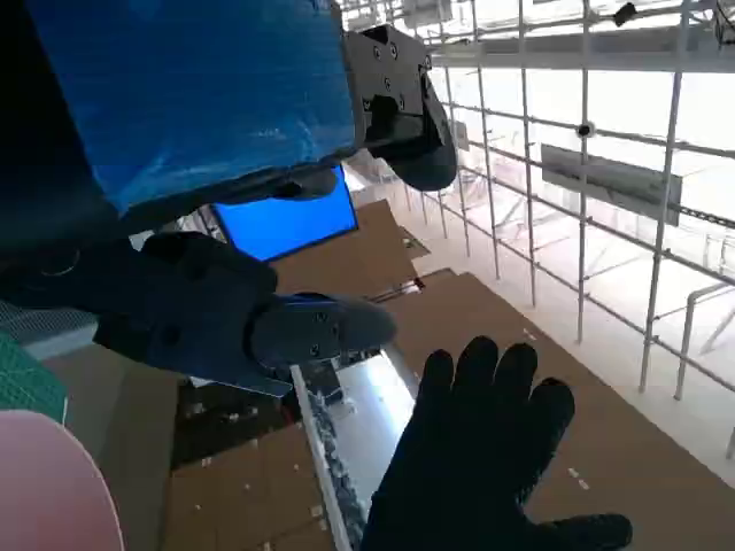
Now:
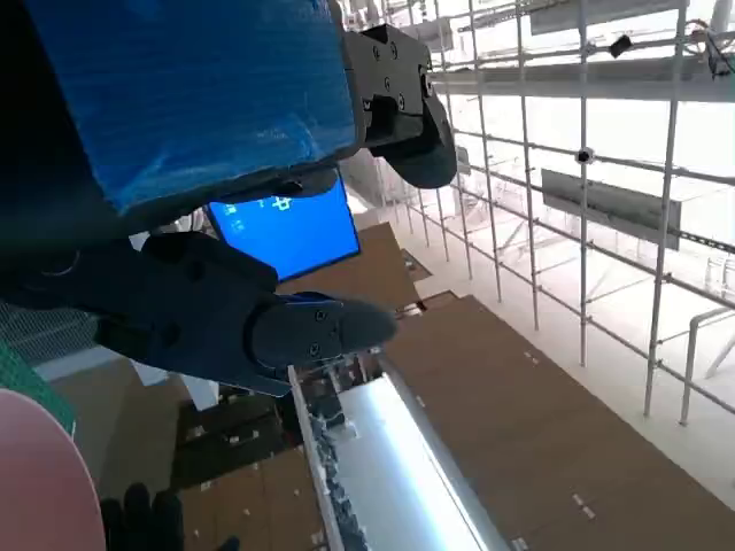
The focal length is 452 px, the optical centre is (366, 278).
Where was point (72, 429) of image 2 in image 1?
[64, 407]
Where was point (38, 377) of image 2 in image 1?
[30, 356]
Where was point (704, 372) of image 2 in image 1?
[700, 347]
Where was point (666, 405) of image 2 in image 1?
[662, 380]
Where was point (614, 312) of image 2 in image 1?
[612, 289]
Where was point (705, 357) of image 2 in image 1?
[702, 332]
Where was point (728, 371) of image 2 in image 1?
[726, 345]
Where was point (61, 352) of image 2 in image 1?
[55, 331]
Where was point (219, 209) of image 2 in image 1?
hidden
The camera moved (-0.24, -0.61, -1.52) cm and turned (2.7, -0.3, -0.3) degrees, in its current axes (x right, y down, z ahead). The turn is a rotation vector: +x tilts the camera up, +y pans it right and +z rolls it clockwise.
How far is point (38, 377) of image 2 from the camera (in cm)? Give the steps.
Match in image 1: (30, 356)
Lens distortion: small
With the camera's turn undone = (30, 356) rotated by (-2.7, 0.3, 0.3) degrees = (30, 376)
Disparity in x = 30 - 38 = -8 px, too small to triangulate
Depth ≈ 49.5 cm
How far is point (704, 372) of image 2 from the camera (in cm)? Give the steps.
Match in image 1: (700, 347)
Lens distortion: small
With the camera's turn undone = (700, 347) rotated by (-2.7, 0.3, 0.3) degrees = (706, 371)
Disparity in x = 706 - 704 = 2 px, too small to triangulate
Depth ≈ 244.5 cm
